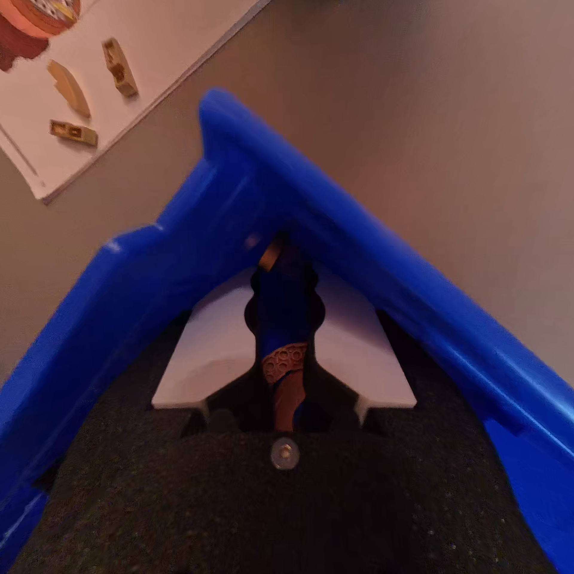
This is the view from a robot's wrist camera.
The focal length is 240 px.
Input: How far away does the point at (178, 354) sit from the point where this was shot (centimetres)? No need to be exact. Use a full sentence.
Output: From where the picture was taken, the point at (178, 354) is about 8 cm away.
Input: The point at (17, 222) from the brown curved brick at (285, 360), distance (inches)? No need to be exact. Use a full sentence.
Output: The estimated distance from the brown curved brick at (285, 360) to the point at (17, 222) is 8 in.
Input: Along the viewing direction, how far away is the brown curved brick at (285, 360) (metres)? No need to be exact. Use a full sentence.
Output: The brown curved brick at (285, 360) appears at a camera distance of 0.14 m.
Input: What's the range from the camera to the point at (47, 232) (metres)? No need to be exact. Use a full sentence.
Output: Relative to the camera, the point at (47, 232) sits at a depth of 0.16 m.
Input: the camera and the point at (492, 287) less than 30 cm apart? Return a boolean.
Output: true
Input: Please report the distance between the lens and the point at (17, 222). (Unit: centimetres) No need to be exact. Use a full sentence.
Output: The camera is separated from the point at (17, 222) by 16 cm.
